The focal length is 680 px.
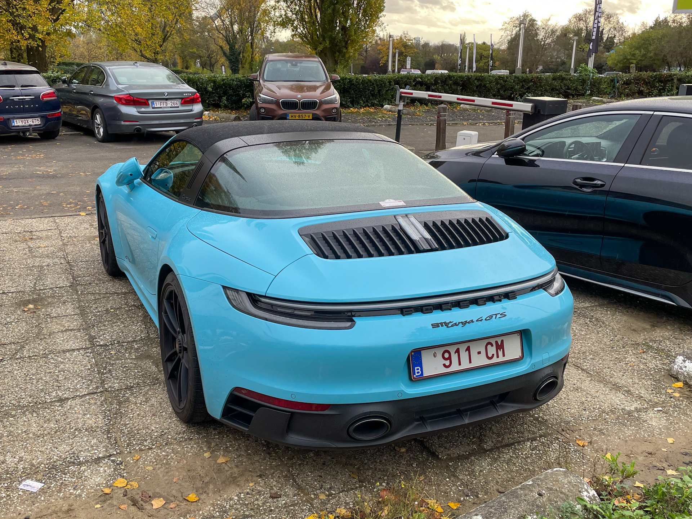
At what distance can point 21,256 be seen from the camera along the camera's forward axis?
6.21m

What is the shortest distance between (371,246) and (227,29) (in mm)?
43427

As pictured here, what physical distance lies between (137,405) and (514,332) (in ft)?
6.64

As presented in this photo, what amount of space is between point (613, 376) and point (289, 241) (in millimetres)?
2339

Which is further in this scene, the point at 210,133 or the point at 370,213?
the point at 210,133

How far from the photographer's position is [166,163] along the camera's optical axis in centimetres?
435

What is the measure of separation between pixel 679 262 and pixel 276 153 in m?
2.84

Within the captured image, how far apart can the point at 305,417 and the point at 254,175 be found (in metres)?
1.32

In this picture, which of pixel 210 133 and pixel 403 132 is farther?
pixel 403 132

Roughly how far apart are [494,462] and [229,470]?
1.22m

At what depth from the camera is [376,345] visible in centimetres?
260

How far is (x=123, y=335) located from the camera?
453 cm

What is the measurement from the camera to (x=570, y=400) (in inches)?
151

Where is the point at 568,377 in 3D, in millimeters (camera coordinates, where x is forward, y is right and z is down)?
(4103, 1325, 703)

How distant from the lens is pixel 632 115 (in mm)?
5101

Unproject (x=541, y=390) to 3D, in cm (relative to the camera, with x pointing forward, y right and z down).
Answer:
(305, 86, 58)

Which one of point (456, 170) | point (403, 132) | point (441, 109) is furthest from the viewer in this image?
point (403, 132)

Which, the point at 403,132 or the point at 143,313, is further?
the point at 403,132

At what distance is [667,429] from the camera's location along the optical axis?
3.53 metres

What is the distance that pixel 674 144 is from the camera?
4.82m

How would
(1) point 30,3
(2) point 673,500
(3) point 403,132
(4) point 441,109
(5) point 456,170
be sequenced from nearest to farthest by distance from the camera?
(2) point 673,500 → (5) point 456,170 → (4) point 441,109 → (3) point 403,132 → (1) point 30,3

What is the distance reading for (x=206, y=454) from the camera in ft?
10.5

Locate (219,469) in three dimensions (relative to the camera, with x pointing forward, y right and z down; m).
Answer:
(3.08, -0.57, 0.95)
